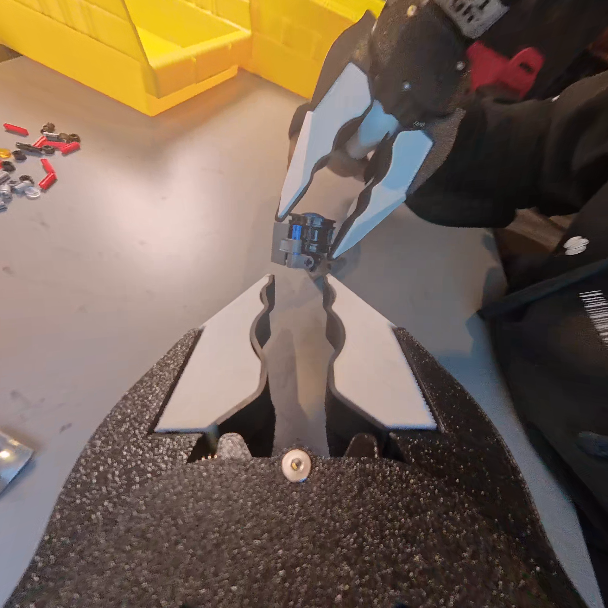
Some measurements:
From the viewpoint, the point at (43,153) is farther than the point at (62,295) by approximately 2 in.
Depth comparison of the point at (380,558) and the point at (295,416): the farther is the point at (295,416).
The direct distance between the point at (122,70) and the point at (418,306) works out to 14 in.
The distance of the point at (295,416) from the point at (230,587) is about 5 in.
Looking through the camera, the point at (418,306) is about 9 in away.
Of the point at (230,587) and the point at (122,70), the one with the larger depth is the point at (122,70).
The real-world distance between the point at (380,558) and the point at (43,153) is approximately 13 in.
